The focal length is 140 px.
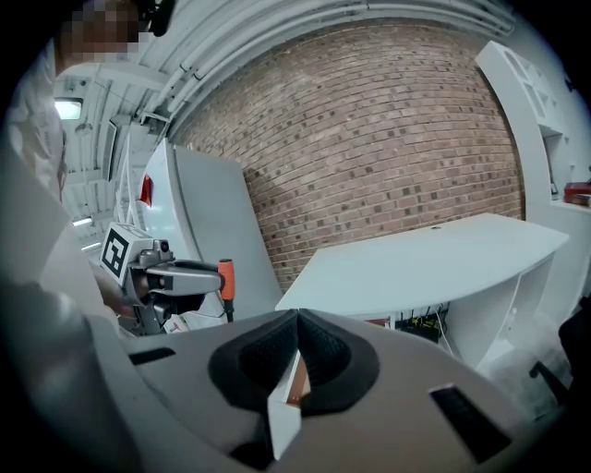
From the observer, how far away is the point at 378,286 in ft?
1.21

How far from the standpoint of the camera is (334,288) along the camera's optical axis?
0.44 m

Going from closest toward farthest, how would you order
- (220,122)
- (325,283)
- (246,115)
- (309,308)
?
(309,308) < (325,283) < (246,115) < (220,122)

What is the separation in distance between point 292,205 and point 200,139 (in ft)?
3.98

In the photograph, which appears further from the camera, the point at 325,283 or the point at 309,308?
the point at 325,283

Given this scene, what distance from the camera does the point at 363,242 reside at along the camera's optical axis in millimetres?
790

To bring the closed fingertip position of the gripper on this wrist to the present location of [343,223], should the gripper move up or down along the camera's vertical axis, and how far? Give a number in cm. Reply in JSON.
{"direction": "up", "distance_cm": 15.7}

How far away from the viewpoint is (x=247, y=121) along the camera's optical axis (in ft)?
2.85

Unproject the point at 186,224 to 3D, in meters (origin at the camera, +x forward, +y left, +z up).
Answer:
(0.495, 0.469, 0.062)

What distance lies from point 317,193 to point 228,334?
88.0cm

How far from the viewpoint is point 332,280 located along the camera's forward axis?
0.50 meters

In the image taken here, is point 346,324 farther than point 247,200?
No

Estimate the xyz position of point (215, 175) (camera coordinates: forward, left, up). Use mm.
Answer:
(687, 465, 362)

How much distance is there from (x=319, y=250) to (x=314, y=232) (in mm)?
128

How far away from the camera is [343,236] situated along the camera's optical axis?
2.855 ft

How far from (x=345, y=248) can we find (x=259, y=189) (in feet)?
2.41

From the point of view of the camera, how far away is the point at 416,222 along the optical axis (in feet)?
2.27

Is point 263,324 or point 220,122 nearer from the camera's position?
point 263,324

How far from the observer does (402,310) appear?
10.31 inches

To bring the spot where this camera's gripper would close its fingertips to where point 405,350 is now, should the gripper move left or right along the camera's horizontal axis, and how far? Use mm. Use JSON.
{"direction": "right", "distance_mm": 54}

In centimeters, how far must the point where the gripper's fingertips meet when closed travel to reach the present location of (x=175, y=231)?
63.9

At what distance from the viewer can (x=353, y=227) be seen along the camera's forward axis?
0.83 metres

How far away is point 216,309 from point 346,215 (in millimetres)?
867

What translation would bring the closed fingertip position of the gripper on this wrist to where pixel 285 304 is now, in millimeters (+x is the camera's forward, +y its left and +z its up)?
(321, 31, -157)

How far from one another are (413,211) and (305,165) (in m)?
0.73

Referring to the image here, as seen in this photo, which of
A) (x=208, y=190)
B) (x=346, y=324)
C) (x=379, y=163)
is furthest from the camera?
(x=379, y=163)

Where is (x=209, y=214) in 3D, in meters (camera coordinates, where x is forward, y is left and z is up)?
(0.619, 0.437, 0.123)
